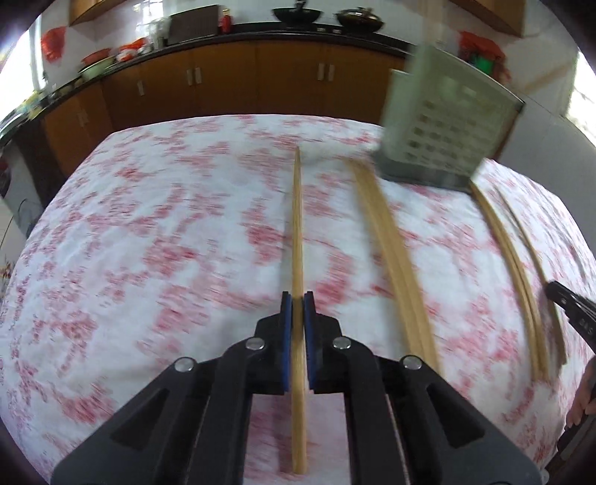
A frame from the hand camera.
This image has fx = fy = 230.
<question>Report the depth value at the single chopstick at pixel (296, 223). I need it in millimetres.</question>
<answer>161mm</answer>
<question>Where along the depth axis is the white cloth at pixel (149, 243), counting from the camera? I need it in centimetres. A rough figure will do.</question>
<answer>14cm</answer>
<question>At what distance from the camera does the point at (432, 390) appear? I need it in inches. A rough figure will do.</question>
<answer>2in</answer>
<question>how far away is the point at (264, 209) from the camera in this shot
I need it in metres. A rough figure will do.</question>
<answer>0.17m</answer>
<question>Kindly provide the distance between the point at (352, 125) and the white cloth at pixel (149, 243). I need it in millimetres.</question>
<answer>285mm</answer>
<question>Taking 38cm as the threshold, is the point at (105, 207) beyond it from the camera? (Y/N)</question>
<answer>N</answer>
